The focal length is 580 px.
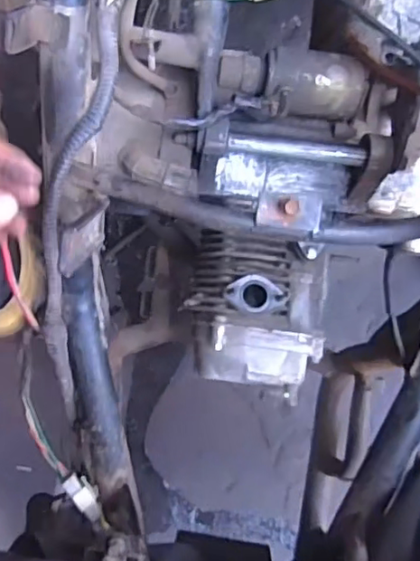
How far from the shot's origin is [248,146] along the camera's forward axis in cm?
51.3

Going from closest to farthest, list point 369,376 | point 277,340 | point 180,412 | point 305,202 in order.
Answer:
1. point 305,202
2. point 277,340
3. point 369,376
4. point 180,412

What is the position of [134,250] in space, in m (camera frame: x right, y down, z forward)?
(-0.117, -0.047, 0.875)

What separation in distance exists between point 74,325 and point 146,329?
238 millimetres

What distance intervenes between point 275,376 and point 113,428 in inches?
5.95

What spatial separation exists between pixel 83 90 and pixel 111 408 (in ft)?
0.924

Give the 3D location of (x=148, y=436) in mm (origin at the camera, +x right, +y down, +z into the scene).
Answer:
(-103, 250, 970)

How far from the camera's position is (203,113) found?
492 millimetres

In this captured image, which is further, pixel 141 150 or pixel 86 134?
pixel 141 150

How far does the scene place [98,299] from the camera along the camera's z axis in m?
0.507

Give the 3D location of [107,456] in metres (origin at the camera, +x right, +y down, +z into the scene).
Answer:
(-0.091, 0.153, 0.522)

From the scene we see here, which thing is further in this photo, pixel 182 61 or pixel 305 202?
pixel 182 61

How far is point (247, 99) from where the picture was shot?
49.7 cm

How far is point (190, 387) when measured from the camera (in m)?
0.981

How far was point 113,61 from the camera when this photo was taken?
1.280 ft

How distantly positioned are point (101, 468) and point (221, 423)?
49.6cm

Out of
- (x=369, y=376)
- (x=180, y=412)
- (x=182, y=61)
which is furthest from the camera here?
(x=180, y=412)

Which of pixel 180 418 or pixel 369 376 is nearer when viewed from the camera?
pixel 369 376

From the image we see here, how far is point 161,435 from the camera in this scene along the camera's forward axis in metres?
0.978

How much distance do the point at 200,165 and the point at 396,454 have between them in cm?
30.4

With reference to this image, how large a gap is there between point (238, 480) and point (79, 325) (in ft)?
1.980

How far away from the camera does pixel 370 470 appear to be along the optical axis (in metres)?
0.547

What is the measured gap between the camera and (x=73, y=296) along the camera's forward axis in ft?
1.598
